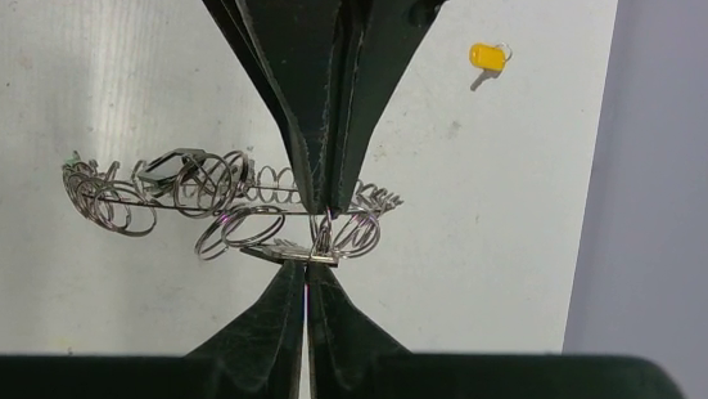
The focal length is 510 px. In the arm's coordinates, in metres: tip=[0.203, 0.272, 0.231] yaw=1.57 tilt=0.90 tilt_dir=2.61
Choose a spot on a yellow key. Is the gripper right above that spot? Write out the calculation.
Yellow key: at (487, 57)
Spot straight below the gripper: (124, 202)
Error right in the picture ≈ 0.359 m
Error up in the picture ≈ 0.128 m
Picture right, in the arm's axes = (cos(yaw), sin(yaw)) = (cos(1.57), sin(1.57)) = (0.001, 1.000)
Picture up, in the arm's axes = (-sin(yaw), cos(yaw)) = (-1.000, 0.001)
Move = error right * picture right + error up * picture up = 0.359 * (0.001, 1.000) + 0.128 * (-1.000, 0.001) = (-0.128, 0.359) m
Goal = tip + move = (0.203, 0.272) + (-0.128, 0.359) = (0.075, 0.631) m
Distance to move = sqrt((-0.128)^2 + 0.359^2) = 0.381 m
Lined up (within 0.02 m)? 0.381 >= 0.02, so no
